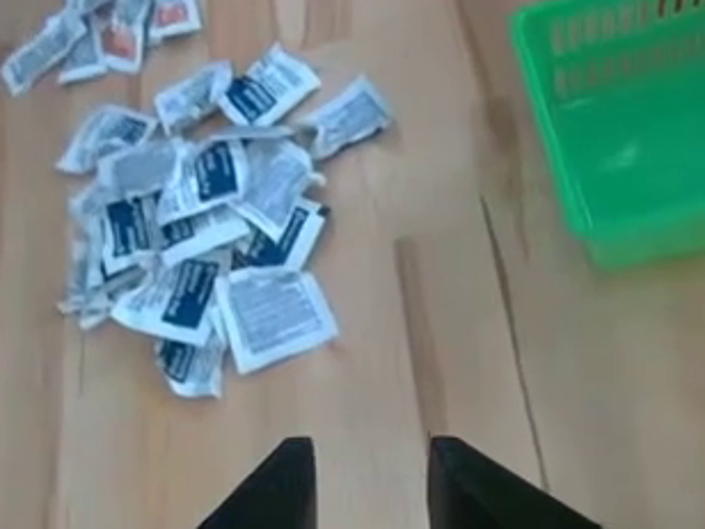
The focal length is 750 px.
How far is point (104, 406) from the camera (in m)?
0.368
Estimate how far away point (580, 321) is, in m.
0.311
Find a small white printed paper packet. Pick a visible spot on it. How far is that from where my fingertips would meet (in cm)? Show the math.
Where the fingertips would meet: pixel (387, 483), depth ≈ 10.9 cm
Small white printed paper packet: pixel (278, 317), depth ≈ 35.1 cm
Forward = object depth − fingertip depth = 35.1 − 10.9 = 24.2 cm
Right of the fingertips ≈ -2.7 cm
Down from the fingertips ≈ -3.6 cm
Total distance = √(forward² + right² + down²) = √(24.2² + (-2.7)² + (-3.6)²) = 24.6 cm
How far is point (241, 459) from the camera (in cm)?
33.7
